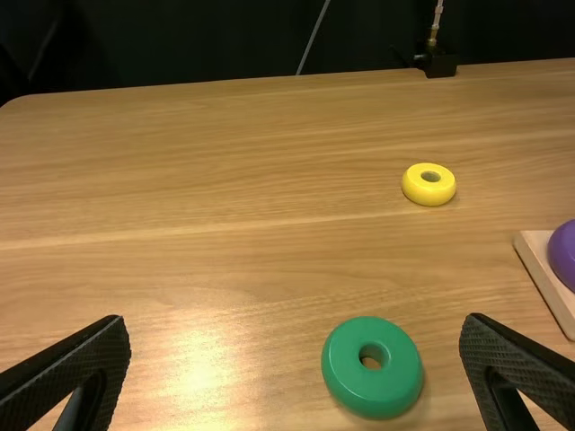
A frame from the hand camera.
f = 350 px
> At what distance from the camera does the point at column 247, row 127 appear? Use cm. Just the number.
45
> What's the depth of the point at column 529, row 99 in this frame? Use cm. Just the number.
48
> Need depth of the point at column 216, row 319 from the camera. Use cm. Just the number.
24
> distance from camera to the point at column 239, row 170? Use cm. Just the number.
38
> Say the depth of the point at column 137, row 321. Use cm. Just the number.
24
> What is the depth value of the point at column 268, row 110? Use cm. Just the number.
49
